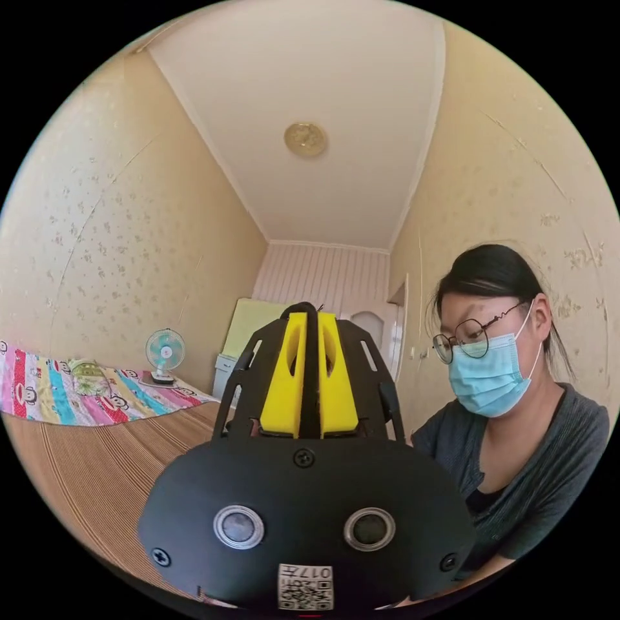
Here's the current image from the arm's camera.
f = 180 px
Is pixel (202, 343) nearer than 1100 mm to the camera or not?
no
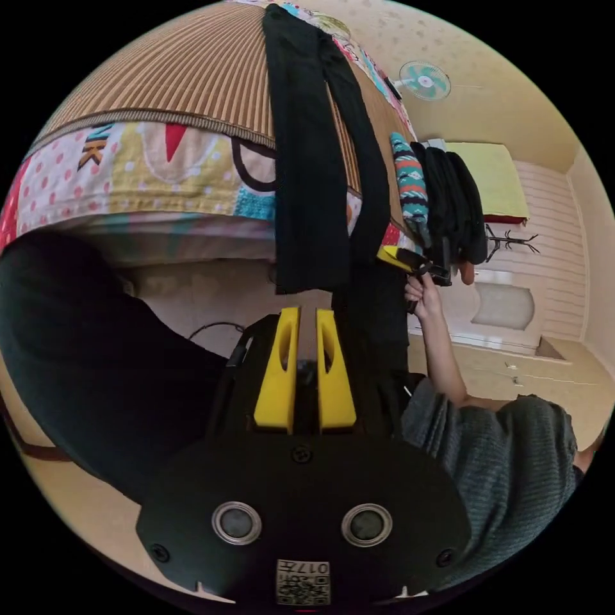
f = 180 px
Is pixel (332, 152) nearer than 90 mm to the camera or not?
no
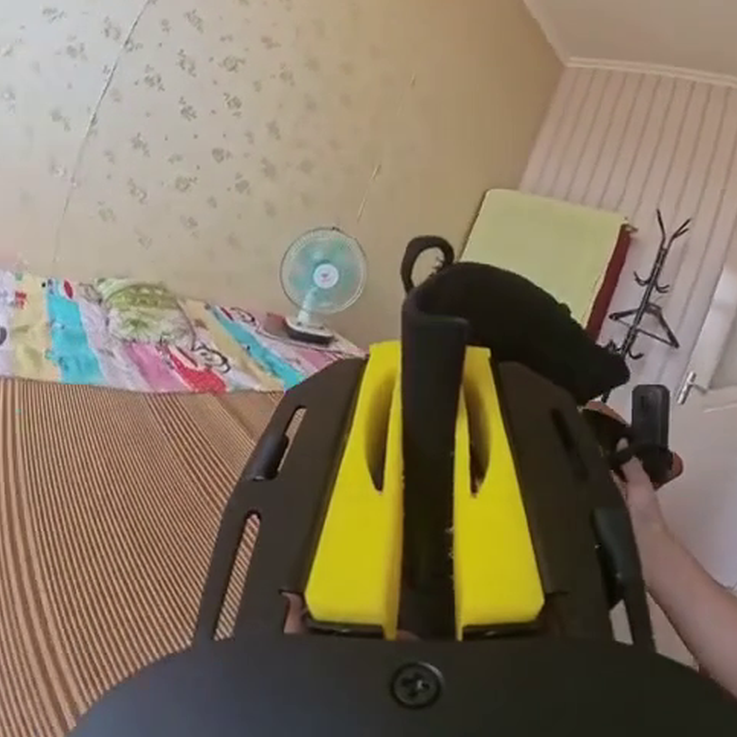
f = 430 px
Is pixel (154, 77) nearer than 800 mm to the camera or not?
no
